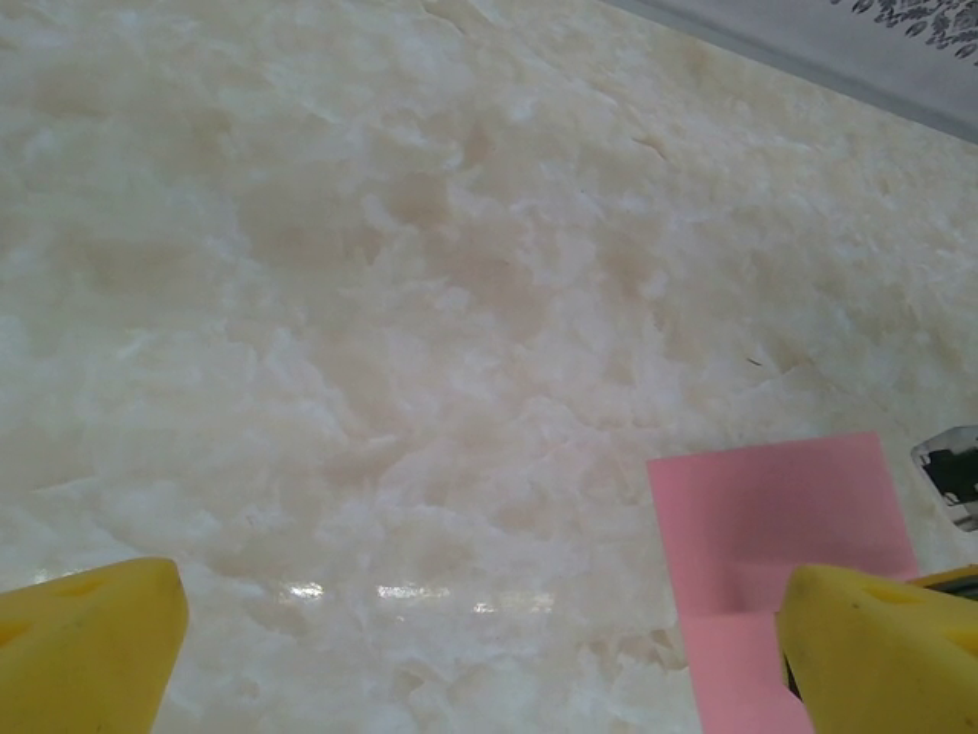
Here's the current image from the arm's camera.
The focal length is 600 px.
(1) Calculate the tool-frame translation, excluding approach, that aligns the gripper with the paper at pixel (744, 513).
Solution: right by 0.154 metres, down by 0.157 metres
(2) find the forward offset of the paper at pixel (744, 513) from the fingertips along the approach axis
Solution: 0.212 metres
